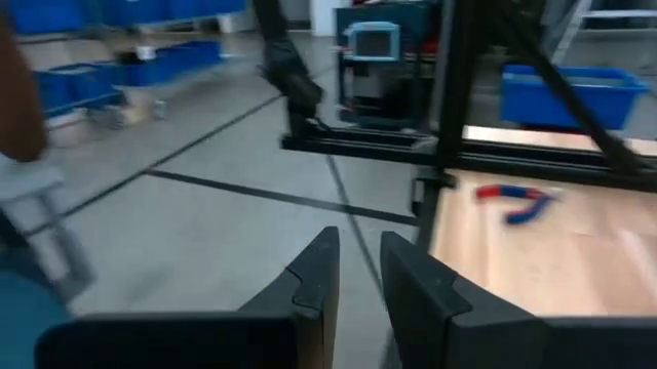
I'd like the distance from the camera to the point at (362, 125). 97.2 in
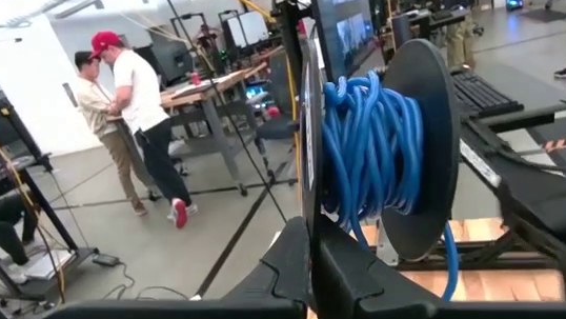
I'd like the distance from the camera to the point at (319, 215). 3.6 in
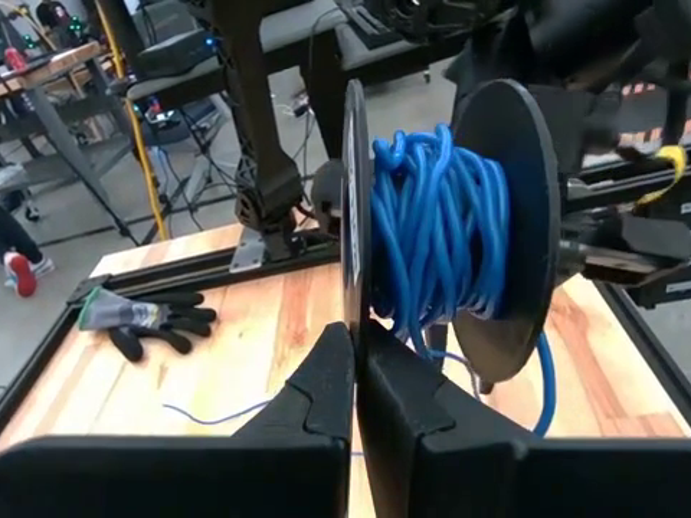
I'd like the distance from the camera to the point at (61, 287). 93.1 in
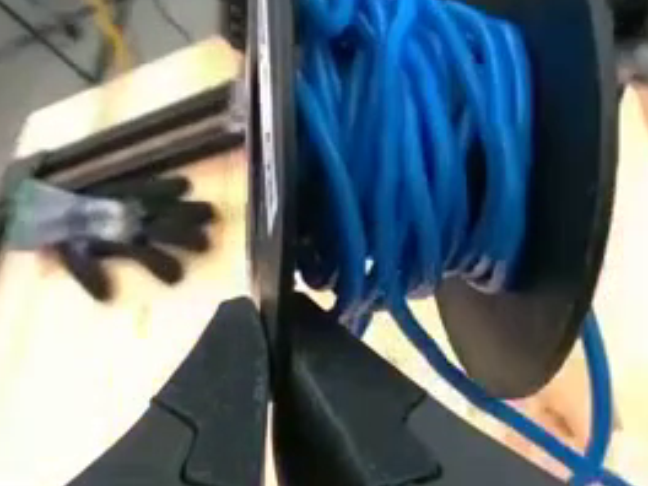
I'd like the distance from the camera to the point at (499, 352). 4.9 in
